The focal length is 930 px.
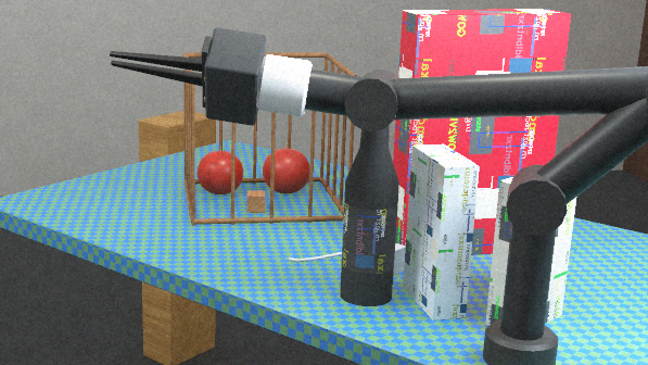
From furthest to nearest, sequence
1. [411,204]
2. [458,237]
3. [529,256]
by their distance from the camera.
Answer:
[411,204], [458,237], [529,256]

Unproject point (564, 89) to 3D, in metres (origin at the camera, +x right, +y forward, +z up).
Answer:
(0.217, 0.858, 0.083)

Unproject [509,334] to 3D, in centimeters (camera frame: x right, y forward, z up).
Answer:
(18.0, 91.5, -14.7)

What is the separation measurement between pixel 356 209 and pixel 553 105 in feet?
0.85

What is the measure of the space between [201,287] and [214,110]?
25.0cm

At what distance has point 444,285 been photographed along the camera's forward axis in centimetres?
101.9

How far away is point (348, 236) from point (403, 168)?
0.18 m

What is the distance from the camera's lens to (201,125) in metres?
2.57

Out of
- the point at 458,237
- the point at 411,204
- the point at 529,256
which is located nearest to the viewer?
the point at 529,256

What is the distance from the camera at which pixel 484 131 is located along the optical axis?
118.7cm

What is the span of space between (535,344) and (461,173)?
0.19 m

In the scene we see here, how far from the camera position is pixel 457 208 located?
1.00 meters

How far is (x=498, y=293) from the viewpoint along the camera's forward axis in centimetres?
100.5

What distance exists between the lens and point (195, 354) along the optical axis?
273.9 centimetres

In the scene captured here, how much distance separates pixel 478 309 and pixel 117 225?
0.52m

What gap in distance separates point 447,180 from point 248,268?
0.984ft

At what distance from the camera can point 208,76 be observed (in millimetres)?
914

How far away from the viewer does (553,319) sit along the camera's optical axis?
104.5 centimetres

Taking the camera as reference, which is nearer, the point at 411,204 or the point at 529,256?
the point at 529,256

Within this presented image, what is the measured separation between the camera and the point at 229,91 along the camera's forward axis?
3.053ft

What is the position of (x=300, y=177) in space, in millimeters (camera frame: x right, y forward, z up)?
(-37, 1437, 8)

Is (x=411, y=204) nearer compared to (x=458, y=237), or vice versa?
(x=458, y=237)
